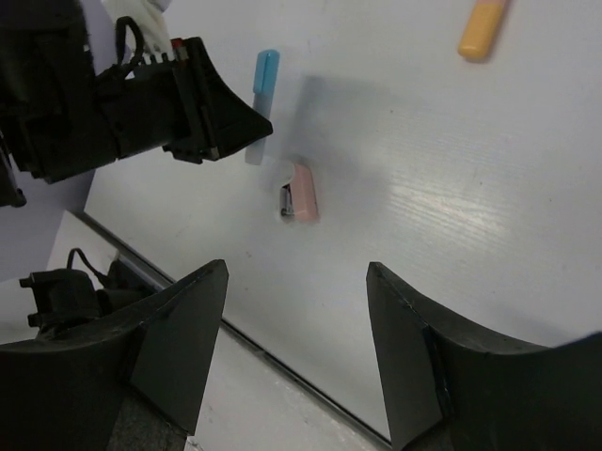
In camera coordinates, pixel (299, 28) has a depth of 0.429 m.
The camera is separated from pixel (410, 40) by 0.353 m.
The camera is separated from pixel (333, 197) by 0.380 m.
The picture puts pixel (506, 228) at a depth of 0.292 m.
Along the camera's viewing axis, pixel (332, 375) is 0.359 m out.
